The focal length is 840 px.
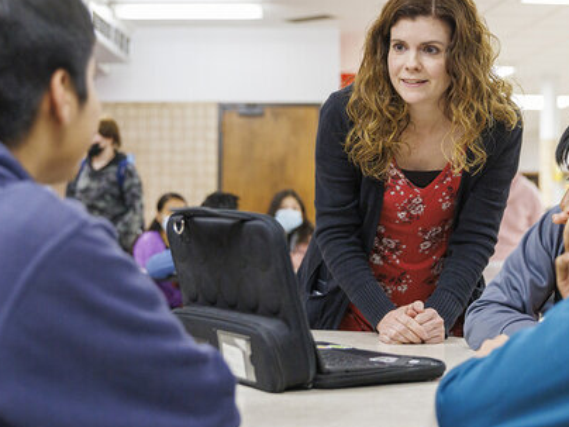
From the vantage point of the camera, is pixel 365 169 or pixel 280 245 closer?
pixel 280 245

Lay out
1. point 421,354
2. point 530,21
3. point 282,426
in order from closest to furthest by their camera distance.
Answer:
1. point 282,426
2. point 421,354
3. point 530,21

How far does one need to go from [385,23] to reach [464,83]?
0.82ft

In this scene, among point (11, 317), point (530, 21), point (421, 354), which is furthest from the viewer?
point (530, 21)

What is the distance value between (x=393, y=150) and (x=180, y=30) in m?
7.79

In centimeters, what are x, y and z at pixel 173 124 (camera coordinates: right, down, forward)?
(-122, -99, 940)

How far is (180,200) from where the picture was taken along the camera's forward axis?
21.0 feet

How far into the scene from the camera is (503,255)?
4.86 meters

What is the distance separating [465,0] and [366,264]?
0.68 meters

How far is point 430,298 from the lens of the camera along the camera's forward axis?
1885mm

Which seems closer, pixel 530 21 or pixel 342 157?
pixel 342 157

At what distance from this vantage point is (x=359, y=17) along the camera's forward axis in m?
8.87

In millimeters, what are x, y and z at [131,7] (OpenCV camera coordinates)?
(-1524, -2055, 8459)

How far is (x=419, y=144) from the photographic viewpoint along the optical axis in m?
2.05

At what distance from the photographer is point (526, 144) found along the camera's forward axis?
836 inches

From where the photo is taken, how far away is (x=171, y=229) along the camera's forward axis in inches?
55.3

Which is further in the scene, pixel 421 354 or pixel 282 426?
pixel 421 354

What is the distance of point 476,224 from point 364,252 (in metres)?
0.27

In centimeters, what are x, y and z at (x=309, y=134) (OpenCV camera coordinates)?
(27, -87, 926)

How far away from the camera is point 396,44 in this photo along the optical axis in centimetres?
201

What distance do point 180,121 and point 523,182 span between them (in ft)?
17.0

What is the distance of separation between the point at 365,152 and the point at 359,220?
17 cm

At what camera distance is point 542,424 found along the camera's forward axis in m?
0.89
